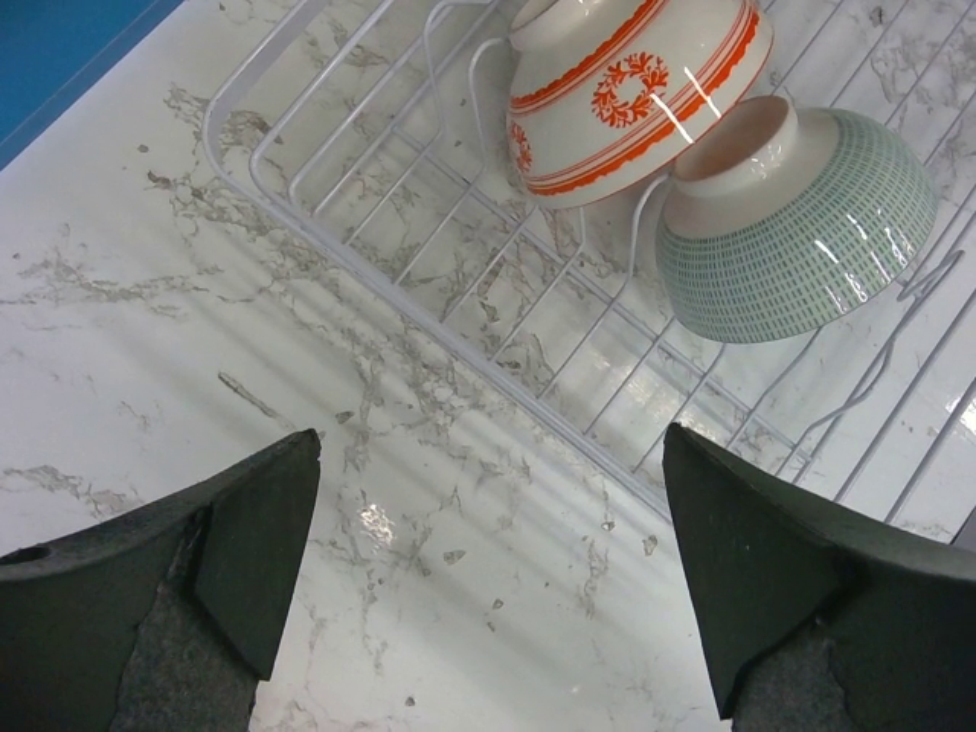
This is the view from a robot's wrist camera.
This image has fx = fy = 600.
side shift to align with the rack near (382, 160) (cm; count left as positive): 5.8
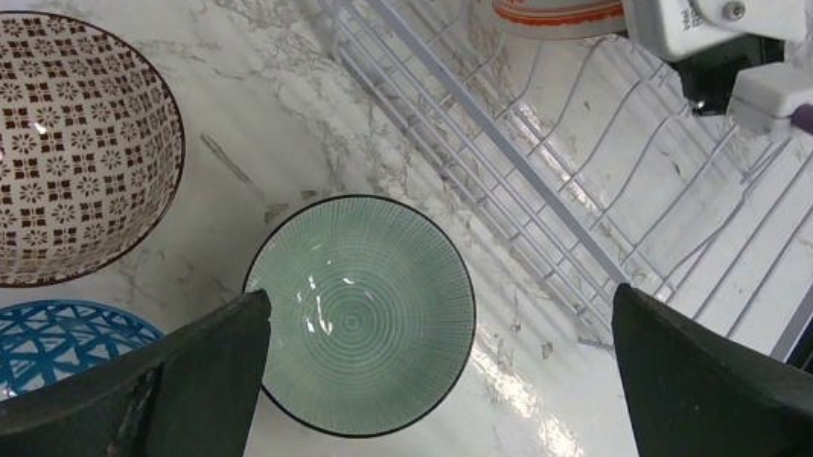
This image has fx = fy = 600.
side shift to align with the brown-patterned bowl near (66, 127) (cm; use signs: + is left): 18.4
